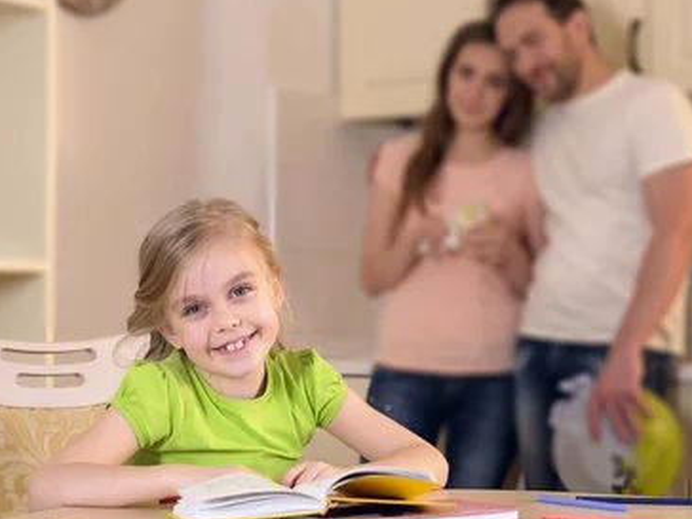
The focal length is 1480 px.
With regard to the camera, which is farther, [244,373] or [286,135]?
[286,135]

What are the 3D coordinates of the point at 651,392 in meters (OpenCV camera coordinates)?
(0.64, 0.28, 3.14)

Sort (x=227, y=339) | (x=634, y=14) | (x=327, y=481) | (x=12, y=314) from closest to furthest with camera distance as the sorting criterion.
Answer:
(x=327, y=481) < (x=227, y=339) < (x=12, y=314) < (x=634, y=14)

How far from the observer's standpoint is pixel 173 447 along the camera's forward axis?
1.70 m

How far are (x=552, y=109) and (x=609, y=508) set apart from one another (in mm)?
1958

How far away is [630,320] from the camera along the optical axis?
10.1ft

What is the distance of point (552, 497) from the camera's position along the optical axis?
1.66 meters

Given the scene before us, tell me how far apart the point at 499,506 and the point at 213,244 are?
1.45 feet

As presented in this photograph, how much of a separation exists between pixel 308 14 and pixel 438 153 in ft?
2.87

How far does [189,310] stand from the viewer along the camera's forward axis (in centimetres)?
168

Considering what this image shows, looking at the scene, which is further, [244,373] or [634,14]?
[634,14]

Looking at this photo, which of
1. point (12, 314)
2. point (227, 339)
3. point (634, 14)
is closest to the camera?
point (227, 339)

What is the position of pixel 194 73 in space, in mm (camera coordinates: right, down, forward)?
(-399, -491, 3891)

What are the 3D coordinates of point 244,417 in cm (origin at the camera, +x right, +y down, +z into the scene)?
(-12, 18, 172)

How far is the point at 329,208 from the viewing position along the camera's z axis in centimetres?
411

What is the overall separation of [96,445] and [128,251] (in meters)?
2.11

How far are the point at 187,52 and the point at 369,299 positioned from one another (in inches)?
35.2

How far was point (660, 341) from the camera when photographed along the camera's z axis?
3.19 metres

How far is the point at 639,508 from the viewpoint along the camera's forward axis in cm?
161

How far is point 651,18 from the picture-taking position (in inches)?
142

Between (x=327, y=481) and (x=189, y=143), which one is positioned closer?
(x=327, y=481)

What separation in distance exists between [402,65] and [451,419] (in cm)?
111

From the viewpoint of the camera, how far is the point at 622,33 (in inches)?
144
